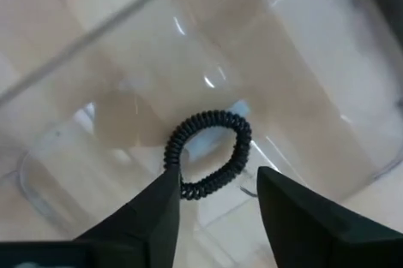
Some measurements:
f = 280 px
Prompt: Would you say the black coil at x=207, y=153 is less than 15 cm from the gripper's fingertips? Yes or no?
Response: yes

